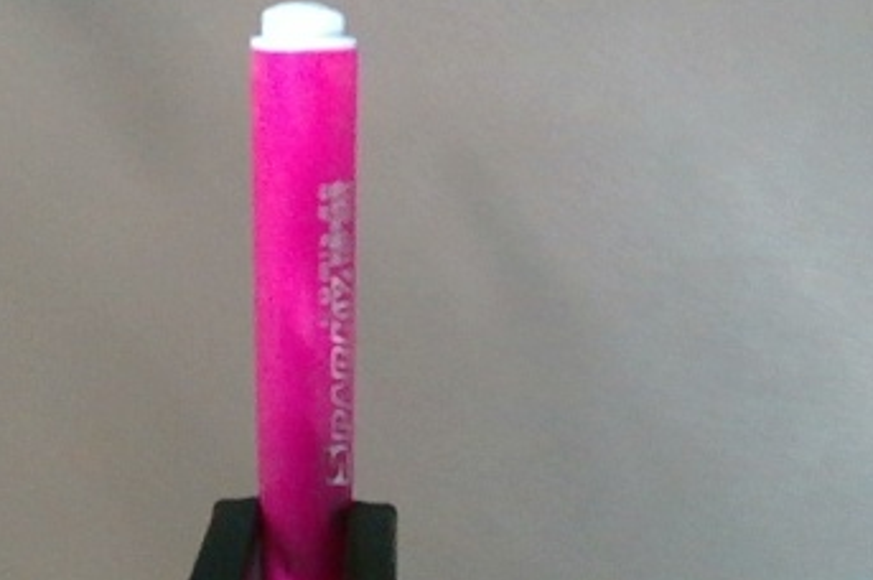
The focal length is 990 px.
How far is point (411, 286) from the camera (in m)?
0.35
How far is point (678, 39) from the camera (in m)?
0.32
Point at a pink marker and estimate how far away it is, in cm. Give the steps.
Position in the image: (301, 52)
Opposite edges: (258, 414), (352, 414)
Apparent span = 352 − 258 = 94 px
Actual span ≈ 1.3 cm
Depth = focal length × actual span ÷ apparent span = 990 × 1.3 ÷ 94 = 13.7 cm
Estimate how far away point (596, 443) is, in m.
0.37
